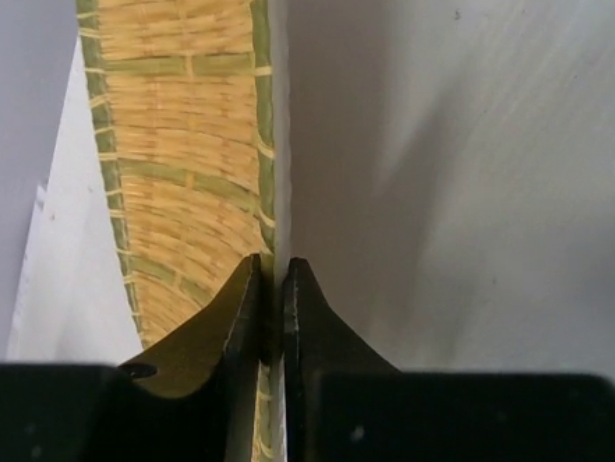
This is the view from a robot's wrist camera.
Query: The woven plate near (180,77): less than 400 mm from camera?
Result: yes
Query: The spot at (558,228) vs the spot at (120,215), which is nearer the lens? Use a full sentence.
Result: When the spot at (558,228) and the spot at (120,215) are compared by distance to the camera, the closer is the spot at (558,228).
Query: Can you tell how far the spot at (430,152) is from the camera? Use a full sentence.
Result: From the viewpoint of this photo, the spot at (430,152) is 154 mm away.
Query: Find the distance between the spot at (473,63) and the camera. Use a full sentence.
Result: The spot at (473,63) is at a depth of 141 mm.
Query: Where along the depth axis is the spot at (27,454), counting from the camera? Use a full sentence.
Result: The depth at the spot at (27,454) is 32 mm.
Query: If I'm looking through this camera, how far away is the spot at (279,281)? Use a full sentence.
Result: The camera sees the spot at (279,281) at a depth of 136 mm.
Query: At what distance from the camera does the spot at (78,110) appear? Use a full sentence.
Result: The distance between the camera and the spot at (78,110) comes out to 352 mm.
